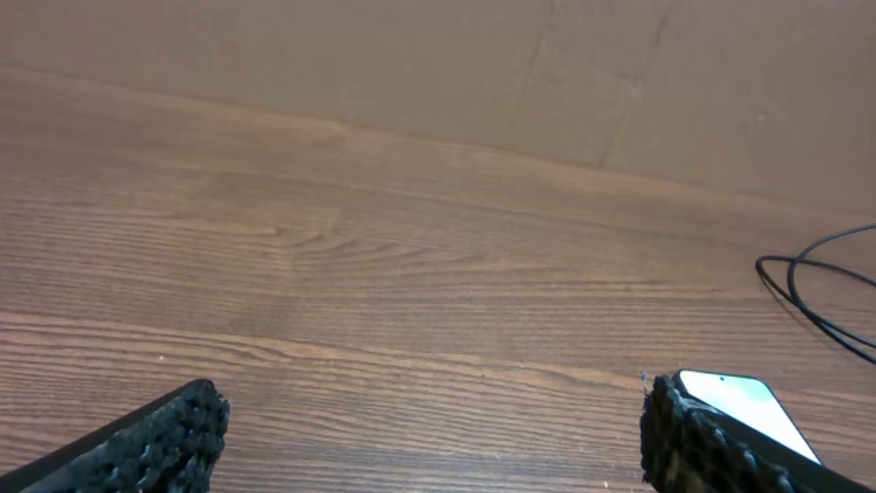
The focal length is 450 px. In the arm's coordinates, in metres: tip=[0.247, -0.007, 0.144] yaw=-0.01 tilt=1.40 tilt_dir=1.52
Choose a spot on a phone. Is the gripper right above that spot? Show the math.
Phone: pixel (741, 396)
Spot straight below the gripper: below the image
Error right in the image ~ 0.258 m
Error up in the image ~ 0.139 m
Image right, in the arm's axes = (cos(yaw), sin(yaw)) = (cos(-0.01), sin(-0.01)) = (1.000, -0.010)
Image up, in the arm's axes = (-sin(yaw), cos(yaw)) = (0.010, 1.000)
Move = error right * image right + error up * image up = 0.258 * (1.000, -0.010) + 0.139 * (0.010, 1.000) = (0.259, 0.136) m
Target = tip + move = (0.247, -0.007) + (0.259, 0.136) = (0.506, 0.129) m
Distance to move = sqrt(0.259**2 + 0.136**2) = 0.293 m
Lined up (within 0.02 m)? 0.293 >= 0.02, so no
